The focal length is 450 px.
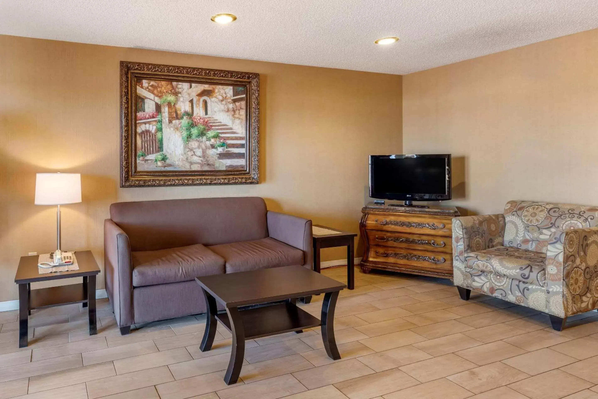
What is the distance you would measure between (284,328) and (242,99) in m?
2.63

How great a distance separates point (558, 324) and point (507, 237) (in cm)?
100

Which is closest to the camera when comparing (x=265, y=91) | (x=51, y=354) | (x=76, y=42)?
(x=51, y=354)

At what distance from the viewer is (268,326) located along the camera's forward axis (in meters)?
2.68

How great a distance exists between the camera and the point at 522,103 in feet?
13.7

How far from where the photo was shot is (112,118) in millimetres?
4008

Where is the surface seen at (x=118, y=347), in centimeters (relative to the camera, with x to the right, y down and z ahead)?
(-118, 97, 296)

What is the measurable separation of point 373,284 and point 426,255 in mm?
605

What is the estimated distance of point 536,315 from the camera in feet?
11.5

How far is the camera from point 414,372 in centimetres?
259

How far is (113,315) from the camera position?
11.7 ft

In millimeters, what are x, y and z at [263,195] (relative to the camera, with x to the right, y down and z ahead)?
(-370, -40, 4719)

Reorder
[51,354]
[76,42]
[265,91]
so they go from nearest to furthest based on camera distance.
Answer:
[51,354] < [76,42] < [265,91]

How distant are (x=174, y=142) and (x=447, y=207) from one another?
110 inches

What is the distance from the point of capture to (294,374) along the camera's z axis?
2584 mm

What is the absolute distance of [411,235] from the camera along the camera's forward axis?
455cm

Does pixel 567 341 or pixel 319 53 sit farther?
pixel 319 53

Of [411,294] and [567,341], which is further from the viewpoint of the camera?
[411,294]

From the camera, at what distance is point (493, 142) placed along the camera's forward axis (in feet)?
14.6

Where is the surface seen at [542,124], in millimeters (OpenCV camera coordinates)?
(2165, -664, 4020)

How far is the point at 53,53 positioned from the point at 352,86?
118 inches

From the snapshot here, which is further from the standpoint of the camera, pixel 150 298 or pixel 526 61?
pixel 526 61

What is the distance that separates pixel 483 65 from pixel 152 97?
3228 mm
